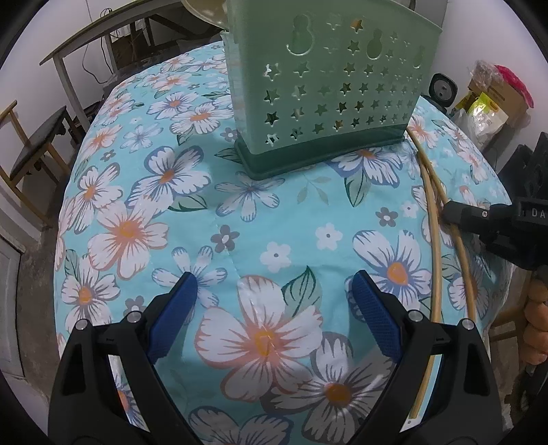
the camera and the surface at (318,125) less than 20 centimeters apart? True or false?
true

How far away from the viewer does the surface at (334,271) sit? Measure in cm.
11.6 centimeters

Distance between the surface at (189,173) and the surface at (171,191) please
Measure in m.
0.021 meters

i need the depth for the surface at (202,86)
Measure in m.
0.236 meters

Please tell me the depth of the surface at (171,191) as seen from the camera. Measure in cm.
14.2 centimeters

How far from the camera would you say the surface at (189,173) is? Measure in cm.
15.4 centimeters

